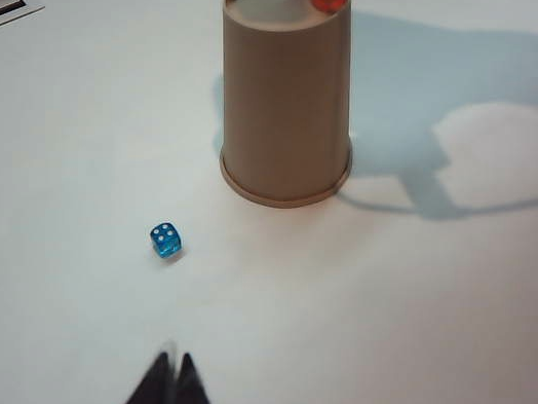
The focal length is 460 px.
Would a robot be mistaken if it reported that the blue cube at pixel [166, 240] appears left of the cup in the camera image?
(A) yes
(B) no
B
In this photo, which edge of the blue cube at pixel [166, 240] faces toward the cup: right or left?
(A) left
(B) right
B
